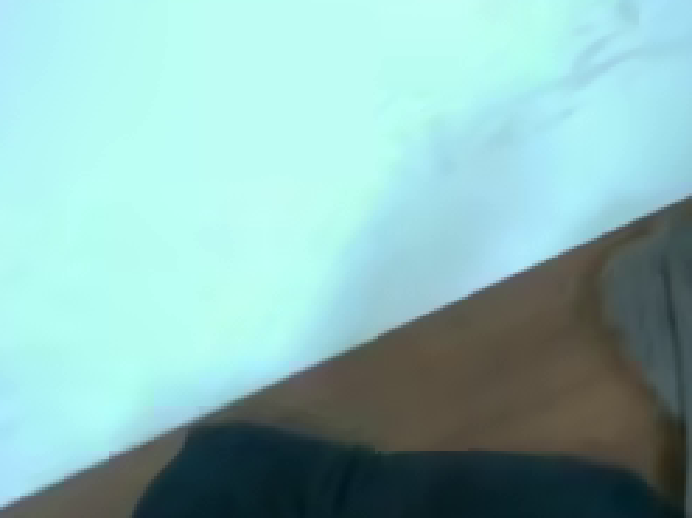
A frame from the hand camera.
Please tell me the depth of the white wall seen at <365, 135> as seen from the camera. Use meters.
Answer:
0.551m.
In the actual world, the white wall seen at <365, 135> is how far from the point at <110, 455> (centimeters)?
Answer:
40.4cm.
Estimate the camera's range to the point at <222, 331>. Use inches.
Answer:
27.1in.
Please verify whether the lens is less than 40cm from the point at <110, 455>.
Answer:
No.
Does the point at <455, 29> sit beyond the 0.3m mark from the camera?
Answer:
Yes.
